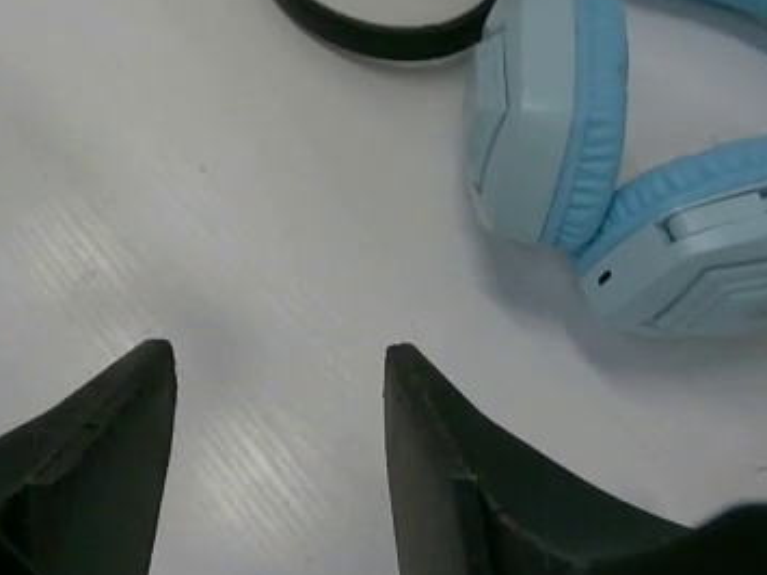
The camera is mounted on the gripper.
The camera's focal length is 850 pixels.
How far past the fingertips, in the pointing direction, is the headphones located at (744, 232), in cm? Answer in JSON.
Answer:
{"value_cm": 11.1}
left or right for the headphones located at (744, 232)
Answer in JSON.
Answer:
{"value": "right"}
